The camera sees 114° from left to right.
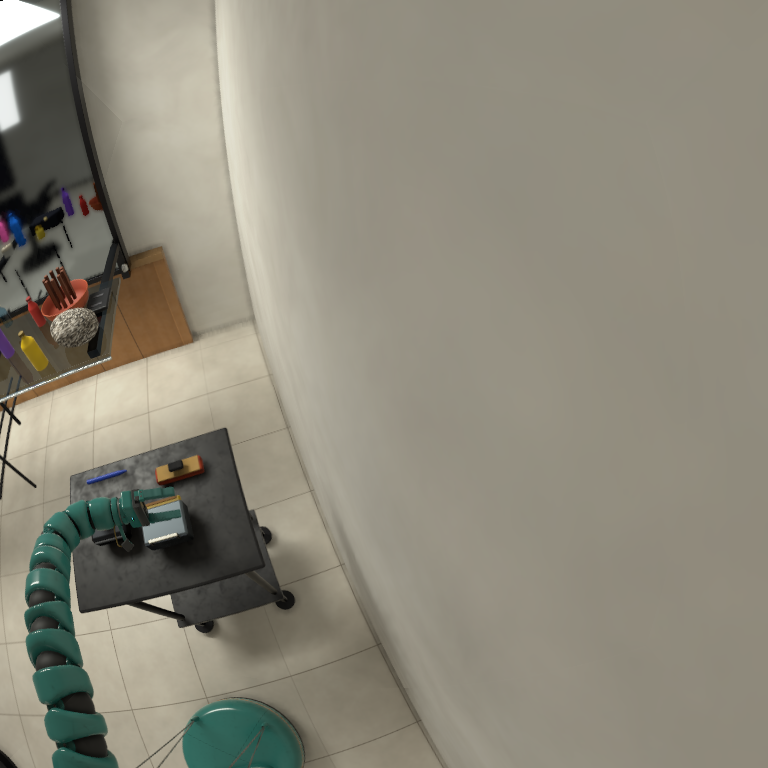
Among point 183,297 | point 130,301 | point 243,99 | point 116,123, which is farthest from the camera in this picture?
point 183,297

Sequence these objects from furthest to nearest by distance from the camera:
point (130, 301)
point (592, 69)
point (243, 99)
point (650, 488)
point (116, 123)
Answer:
point (130, 301)
point (116, 123)
point (243, 99)
point (650, 488)
point (592, 69)

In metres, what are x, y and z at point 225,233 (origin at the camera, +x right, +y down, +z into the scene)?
(-1.040, -0.987, 2.265)

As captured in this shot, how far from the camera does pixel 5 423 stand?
205.2 centimetres

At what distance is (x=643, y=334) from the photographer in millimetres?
113

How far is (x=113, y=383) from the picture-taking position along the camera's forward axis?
240.4 centimetres

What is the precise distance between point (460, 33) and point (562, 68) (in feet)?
0.228

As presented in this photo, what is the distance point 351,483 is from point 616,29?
79.3 cm

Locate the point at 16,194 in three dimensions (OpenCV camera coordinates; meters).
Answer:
(-1.990, -1.026, 1.233)

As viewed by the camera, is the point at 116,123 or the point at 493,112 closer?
the point at 493,112

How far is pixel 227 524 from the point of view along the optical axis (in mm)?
976

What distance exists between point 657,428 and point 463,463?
17.1cm

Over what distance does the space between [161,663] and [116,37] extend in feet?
10.375

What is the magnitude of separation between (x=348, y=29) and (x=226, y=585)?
1.779 m

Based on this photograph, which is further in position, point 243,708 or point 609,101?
point 243,708

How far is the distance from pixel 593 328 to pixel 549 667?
257 mm

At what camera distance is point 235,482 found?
1060mm

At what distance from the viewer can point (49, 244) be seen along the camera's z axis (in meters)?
1.551

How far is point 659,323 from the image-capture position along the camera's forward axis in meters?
0.106

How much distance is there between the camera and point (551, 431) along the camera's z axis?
0.577ft

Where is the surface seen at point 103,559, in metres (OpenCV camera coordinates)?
(-0.823, 0.515, 0.845)

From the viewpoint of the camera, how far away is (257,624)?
1567 mm

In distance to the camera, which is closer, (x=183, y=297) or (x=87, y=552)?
(x=87, y=552)
